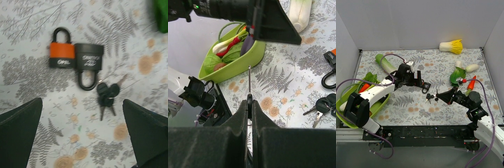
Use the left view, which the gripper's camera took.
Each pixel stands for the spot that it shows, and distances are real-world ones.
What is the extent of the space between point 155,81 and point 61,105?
249 millimetres

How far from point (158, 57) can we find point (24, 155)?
14.24 inches

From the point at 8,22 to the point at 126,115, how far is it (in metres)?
0.224

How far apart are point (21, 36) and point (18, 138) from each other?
18.5 centimetres

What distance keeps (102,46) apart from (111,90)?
9.7 centimetres

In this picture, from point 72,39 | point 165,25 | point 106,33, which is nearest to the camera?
point 72,39

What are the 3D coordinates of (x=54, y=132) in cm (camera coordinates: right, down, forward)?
(-5.7, 9.3, 26.3)

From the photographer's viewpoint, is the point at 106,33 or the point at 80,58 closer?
the point at 80,58

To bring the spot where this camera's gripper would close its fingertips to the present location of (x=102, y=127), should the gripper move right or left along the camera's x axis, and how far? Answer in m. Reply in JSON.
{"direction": "right", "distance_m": 0.042}

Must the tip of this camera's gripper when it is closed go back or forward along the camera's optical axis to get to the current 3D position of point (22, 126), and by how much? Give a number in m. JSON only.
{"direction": "back", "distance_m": 0.047}

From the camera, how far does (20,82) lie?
0.232m

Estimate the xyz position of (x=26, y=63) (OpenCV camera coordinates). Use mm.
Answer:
(-99, -35, 233)

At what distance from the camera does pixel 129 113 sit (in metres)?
0.129

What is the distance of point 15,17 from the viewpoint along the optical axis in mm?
221

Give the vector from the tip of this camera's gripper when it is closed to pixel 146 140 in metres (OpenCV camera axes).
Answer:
(0.045, 0.020, -0.056)

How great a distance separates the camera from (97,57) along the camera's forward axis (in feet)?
0.834

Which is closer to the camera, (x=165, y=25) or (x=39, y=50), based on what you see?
(x=39, y=50)

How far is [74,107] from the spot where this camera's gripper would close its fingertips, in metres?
0.129

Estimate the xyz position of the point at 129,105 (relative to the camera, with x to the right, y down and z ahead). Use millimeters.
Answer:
(42, 20, 129)

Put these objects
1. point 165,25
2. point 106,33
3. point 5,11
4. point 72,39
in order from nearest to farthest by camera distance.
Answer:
point 5,11, point 72,39, point 106,33, point 165,25

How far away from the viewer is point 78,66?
9.67 inches

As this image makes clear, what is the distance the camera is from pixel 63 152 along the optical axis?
0.274 metres

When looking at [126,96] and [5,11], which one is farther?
[126,96]

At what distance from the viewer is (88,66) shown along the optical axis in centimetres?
25.0

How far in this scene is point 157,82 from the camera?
1.169ft

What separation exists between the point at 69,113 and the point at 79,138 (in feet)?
0.200

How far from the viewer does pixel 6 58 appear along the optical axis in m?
0.221
